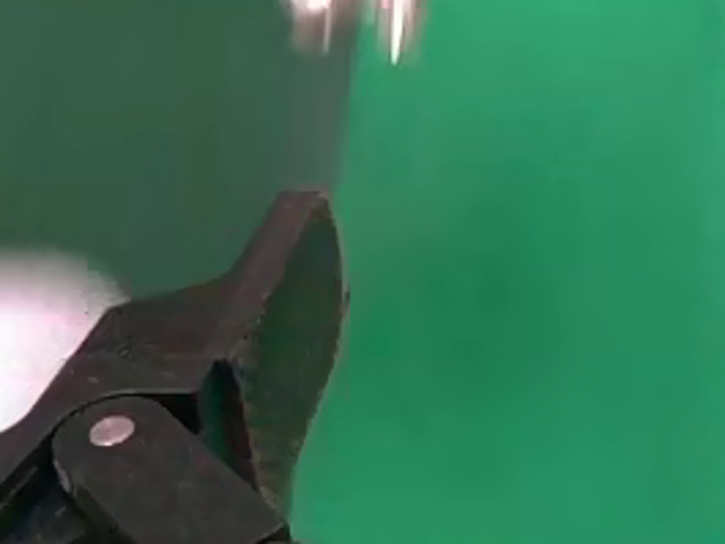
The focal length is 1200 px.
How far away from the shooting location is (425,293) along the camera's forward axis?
0.476 metres

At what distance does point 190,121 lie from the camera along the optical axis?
1.775 feet

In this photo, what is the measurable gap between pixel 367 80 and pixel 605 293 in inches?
5.68

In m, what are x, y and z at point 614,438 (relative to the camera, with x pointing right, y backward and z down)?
(0.092, -0.434, 0.061)

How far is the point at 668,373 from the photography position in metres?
0.439

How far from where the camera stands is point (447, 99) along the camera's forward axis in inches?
20.03

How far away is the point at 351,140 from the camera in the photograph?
51.0 centimetres

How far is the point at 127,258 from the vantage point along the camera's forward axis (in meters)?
0.522

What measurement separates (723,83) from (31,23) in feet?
1.041

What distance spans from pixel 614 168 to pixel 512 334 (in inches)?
3.19

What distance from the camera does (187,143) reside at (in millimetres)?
537

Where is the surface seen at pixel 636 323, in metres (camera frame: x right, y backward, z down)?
(0.104, -0.449, 0.021)

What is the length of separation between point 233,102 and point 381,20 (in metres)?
0.073

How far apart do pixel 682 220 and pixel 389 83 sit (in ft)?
0.463

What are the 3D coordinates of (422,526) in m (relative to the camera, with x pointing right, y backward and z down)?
(0.023, -0.441, 0.090)

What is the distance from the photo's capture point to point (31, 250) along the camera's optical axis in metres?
0.538

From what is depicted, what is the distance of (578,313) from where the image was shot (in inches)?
17.97

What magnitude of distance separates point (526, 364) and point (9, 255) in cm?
22.5
